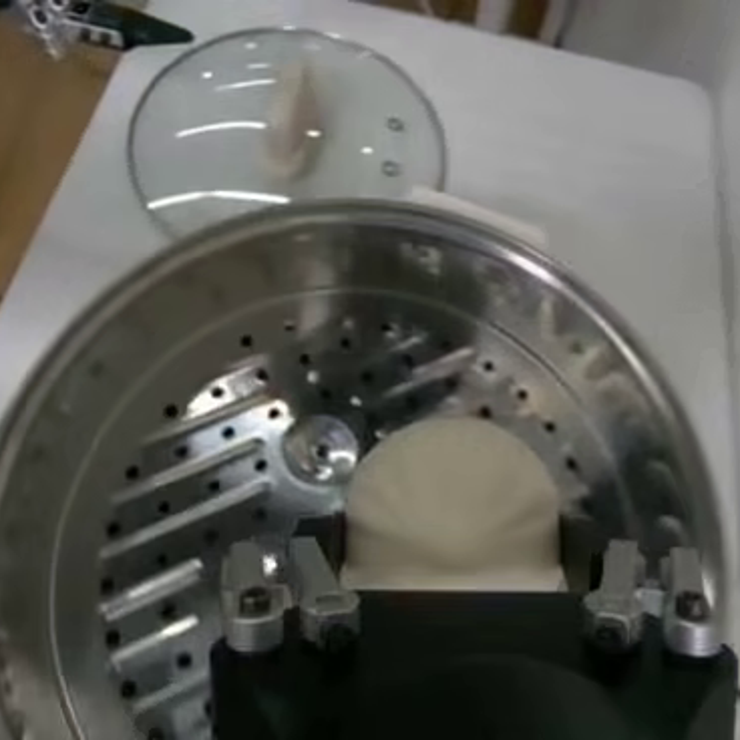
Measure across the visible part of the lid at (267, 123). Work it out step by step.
True span ≈ 27.5 cm
Endpoints: (129, 148), (422, 96)
Span in the image = √((422 - 129)² + (148 - 96)²) = 298 px
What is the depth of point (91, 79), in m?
1.561
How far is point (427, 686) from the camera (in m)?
0.134
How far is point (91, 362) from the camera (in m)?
0.292
